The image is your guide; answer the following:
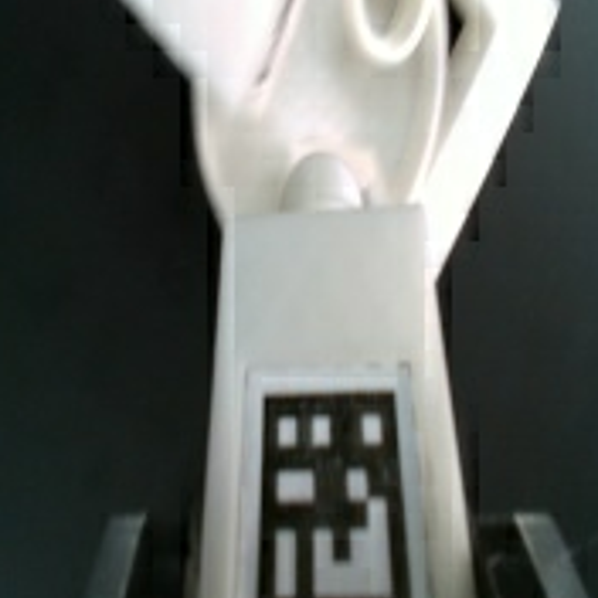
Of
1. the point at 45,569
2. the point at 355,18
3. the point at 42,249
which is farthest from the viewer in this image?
the point at 45,569

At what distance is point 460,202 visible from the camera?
0.230m

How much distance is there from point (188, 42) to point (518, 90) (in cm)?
14.7

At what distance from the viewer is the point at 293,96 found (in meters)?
0.232

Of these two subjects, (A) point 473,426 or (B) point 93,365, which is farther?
(A) point 473,426

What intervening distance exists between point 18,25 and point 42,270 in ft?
0.194

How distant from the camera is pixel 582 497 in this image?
0.990 feet

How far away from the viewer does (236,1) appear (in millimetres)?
143

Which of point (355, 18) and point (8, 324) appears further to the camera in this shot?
point (8, 324)

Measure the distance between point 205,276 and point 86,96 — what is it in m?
0.067

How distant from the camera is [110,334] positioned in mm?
247

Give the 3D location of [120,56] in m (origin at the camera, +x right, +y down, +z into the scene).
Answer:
(-0.076, -0.058, 0.226)

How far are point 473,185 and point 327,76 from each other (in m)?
0.068

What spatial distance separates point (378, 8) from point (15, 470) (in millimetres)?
205

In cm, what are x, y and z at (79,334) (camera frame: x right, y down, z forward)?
(-10.0, 0.9, 24.5)

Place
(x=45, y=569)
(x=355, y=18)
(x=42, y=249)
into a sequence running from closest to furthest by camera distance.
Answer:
(x=355, y=18), (x=42, y=249), (x=45, y=569)

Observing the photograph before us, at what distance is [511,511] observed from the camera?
296mm

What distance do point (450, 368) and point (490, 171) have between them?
59 mm

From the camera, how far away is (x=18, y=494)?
0.832ft

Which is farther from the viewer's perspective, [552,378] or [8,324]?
[552,378]

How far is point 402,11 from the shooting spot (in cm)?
23.0

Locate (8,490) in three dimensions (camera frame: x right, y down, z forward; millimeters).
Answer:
(-136, 50, 253)

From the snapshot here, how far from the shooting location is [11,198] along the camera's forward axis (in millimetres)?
230
